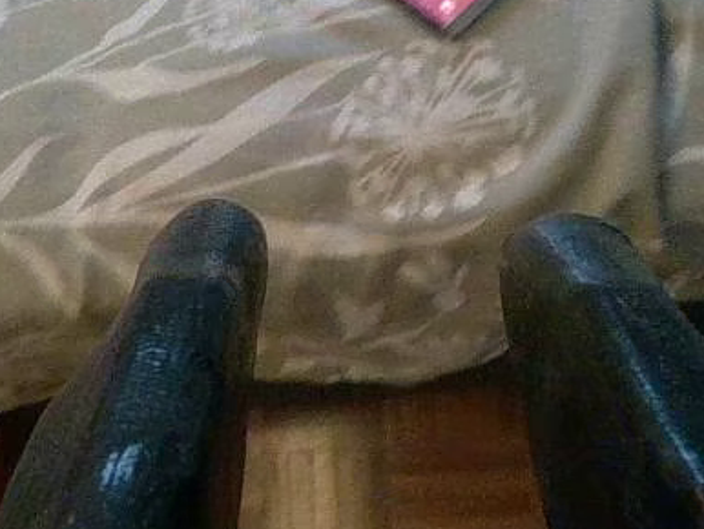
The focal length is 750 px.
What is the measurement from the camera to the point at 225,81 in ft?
1.083

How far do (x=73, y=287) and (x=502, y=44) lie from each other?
9.05 inches

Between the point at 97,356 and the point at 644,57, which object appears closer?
the point at 97,356

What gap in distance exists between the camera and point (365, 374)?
43.0 cm

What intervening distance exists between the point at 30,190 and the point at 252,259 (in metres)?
0.302

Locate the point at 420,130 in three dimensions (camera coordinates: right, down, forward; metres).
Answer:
(0.028, -0.056, 0.304)

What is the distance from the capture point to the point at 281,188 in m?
0.321

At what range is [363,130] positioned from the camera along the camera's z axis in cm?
31.1

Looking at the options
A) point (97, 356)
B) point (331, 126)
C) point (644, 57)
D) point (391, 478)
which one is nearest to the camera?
point (97, 356)

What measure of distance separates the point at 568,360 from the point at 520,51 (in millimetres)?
237

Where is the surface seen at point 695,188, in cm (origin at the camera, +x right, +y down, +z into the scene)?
(13.5, -3.0, 29.1)

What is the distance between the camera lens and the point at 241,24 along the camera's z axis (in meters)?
0.334

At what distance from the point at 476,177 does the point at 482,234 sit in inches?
0.94

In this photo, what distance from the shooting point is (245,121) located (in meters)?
0.325

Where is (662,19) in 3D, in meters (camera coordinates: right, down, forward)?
(0.121, -0.095, 0.281)

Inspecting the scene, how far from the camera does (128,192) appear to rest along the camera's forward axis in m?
0.339

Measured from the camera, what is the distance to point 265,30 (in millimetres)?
329

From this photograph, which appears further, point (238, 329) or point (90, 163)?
point (90, 163)

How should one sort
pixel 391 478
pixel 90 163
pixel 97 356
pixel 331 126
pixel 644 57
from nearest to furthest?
pixel 97 356 → pixel 644 57 → pixel 331 126 → pixel 90 163 → pixel 391 478

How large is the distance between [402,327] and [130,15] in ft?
0.676

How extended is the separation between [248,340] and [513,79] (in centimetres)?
23.7

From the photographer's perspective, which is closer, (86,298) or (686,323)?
(686,323)

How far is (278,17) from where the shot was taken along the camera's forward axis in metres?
0.329
